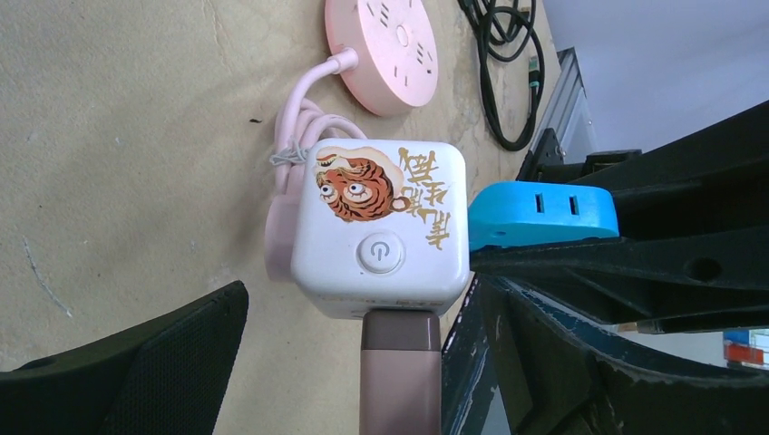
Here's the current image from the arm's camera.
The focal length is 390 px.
<question>In a horizontally flipped copy of this photo, which side of the white cube socket at 380,257 would the blue plug at 524,213 be on: left or right?</question>
<answer>left</answer>
<question>Is less or more of the blue plug at 524,213 found on the photo's right half than on its left half?</question>
<answer>more</answer>
